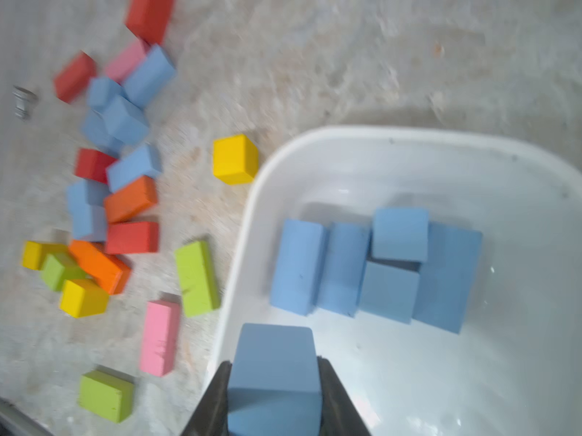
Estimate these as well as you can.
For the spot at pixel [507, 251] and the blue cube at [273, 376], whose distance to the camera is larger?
The spot at pixel [507, 251].

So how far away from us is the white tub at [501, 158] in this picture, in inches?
~4.9 in.

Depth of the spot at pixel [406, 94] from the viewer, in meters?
~0.204 m.

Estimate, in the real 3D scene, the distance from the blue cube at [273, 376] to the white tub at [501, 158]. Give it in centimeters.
~13.6 cm.

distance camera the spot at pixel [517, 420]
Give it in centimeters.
~14.7 cm.

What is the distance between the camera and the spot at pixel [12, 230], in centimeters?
~34.2 cm.

